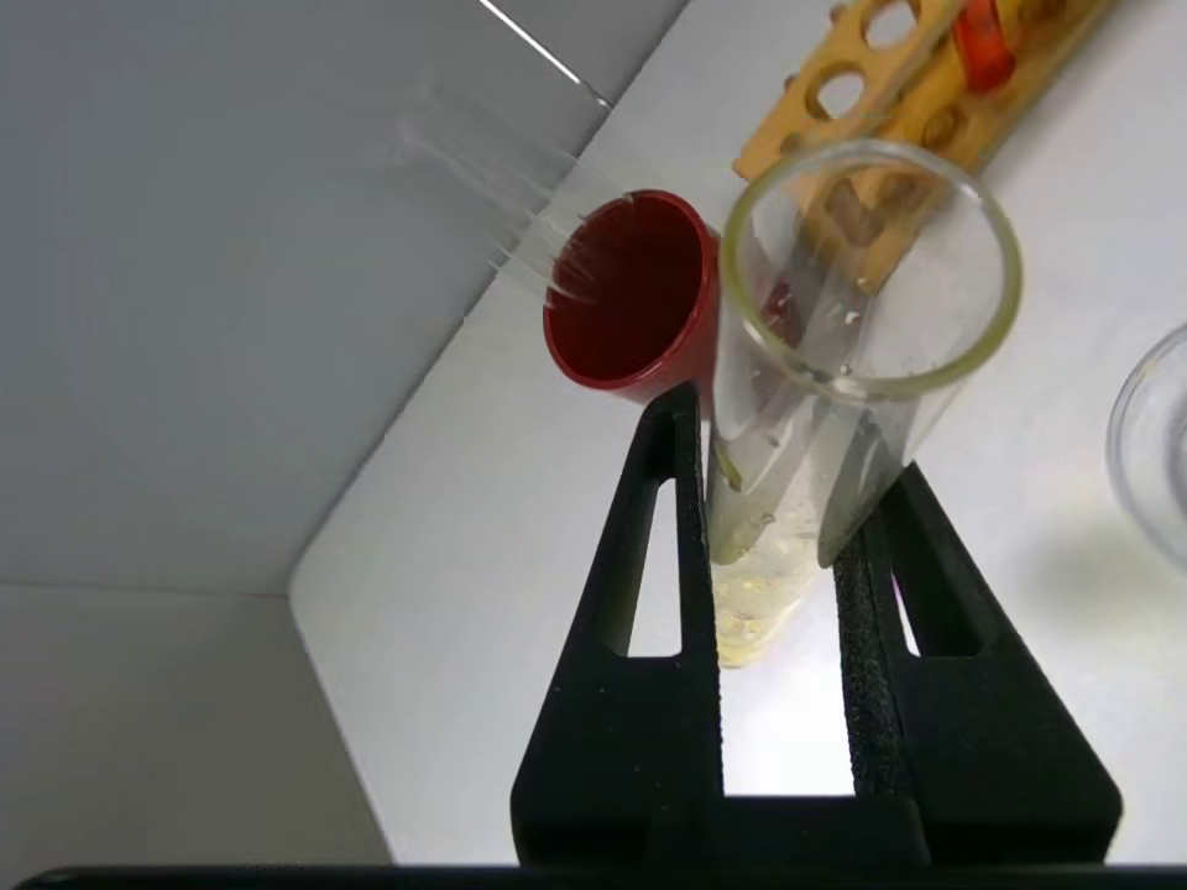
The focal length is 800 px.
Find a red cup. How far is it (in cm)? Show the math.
Pixel: (632, 331)
Edges: (626, 397), (636, 191)
Size in pixels = √((636 - 626)² + (397 - 191)²) = 206 px
True size ≈ 8.4 cm
Depth = focal length · true size / size in pixels = 800 · 8.4 / 206 = 32.6 cm
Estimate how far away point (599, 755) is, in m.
0.073
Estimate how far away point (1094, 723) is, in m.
0.272
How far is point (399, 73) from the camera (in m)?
0.391
